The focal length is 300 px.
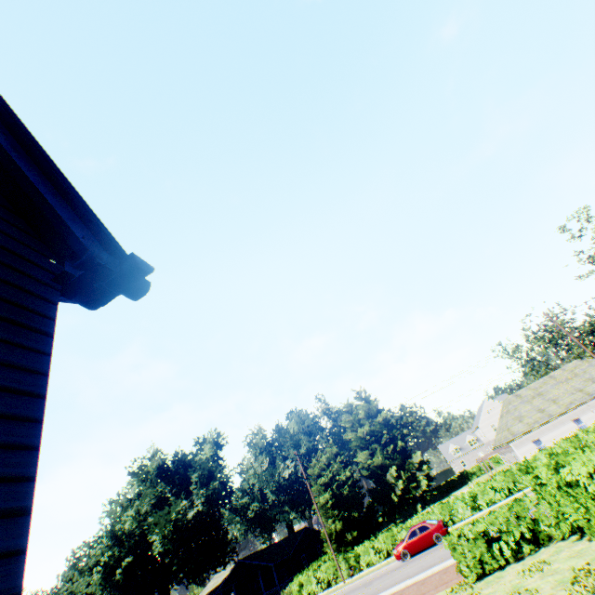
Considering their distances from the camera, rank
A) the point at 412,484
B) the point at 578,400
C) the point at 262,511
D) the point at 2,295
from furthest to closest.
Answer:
the point at 262,511, the point at 412,484, the point at 578,400, the point at 2,295

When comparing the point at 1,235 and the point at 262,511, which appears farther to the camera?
the point at 262,511

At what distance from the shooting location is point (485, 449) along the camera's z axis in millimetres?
76812

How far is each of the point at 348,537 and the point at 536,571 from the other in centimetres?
3407

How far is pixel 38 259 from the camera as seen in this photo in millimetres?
2531

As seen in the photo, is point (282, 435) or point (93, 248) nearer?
point (93, 248)

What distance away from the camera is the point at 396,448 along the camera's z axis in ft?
193

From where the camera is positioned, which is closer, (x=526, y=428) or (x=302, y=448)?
(x=526, y=428)

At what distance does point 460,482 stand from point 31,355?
7862cm

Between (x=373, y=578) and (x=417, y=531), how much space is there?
509 centimetres

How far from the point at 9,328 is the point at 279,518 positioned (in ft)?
233

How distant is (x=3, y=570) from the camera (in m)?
1.37

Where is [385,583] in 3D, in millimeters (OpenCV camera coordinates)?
(6142, 19984, 20797)

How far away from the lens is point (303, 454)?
59.4 m

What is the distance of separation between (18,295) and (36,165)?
3.79 feet

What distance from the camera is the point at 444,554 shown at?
2017cm

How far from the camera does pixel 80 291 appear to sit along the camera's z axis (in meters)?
2.70

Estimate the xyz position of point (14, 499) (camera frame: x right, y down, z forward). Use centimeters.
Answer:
(-147, 105, 154)

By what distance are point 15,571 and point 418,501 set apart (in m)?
70.9

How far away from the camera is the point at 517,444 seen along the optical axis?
115 feet

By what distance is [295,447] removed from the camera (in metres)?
63.0

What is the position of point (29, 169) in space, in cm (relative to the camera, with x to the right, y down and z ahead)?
(-218, -104, 241)

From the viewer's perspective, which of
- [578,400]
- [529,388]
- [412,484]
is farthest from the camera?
[412,484]
